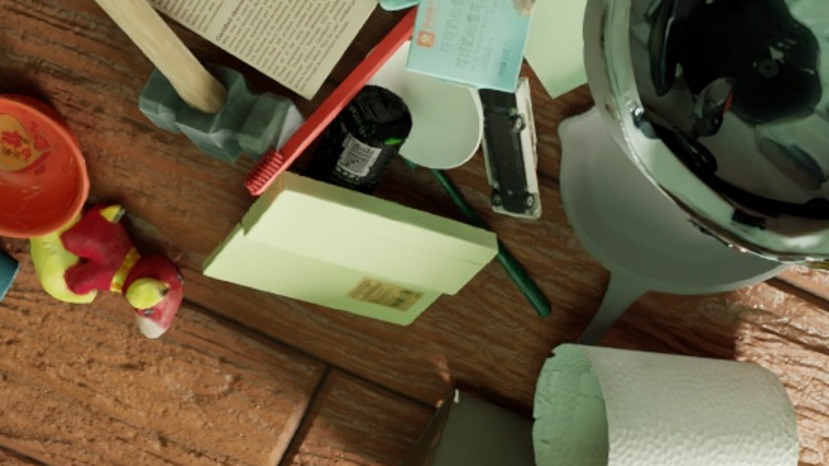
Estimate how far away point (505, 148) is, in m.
0.985
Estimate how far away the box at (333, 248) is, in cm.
103.6
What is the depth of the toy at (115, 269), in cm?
111.1
